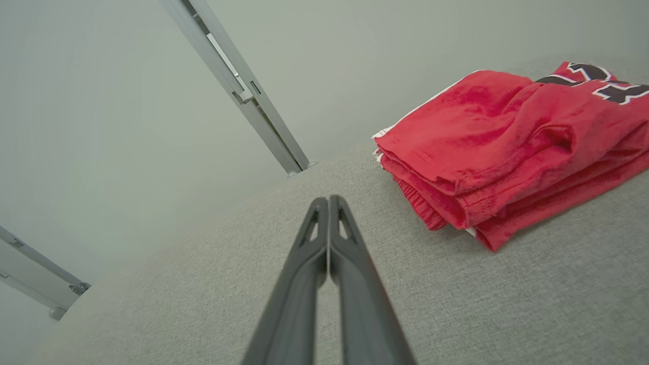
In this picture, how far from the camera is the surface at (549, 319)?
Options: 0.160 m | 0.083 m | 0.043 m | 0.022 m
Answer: 0.160 m
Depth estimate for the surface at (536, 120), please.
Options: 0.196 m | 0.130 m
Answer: 0.196 m
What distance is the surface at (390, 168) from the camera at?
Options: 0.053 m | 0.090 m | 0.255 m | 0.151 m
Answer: 0.255 m
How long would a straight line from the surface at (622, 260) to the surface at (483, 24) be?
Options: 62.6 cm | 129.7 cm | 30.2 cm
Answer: 62.6 cm
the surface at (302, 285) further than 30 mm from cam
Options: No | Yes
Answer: Yes
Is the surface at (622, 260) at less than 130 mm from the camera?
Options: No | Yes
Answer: No
